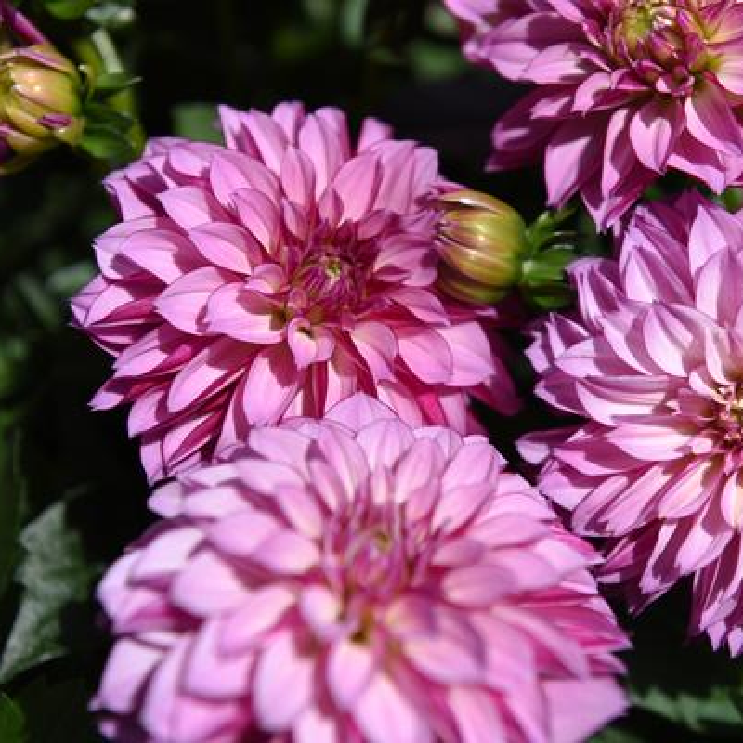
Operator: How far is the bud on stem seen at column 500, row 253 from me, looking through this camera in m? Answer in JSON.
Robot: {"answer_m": 0.447}
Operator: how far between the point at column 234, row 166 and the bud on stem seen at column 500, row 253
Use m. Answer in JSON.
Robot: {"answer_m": 0.060}
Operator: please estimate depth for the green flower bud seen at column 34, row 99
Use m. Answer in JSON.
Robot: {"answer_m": 0.460}
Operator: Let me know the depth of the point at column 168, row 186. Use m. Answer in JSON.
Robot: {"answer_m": 0.452}
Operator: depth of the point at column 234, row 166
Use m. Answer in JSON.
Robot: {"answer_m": 0.442}
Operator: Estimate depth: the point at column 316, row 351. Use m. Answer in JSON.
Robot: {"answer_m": 0.439}
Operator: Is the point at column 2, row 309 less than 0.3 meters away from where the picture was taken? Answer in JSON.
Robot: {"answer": false}
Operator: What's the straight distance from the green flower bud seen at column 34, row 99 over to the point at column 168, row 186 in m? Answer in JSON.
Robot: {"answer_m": 0.038}
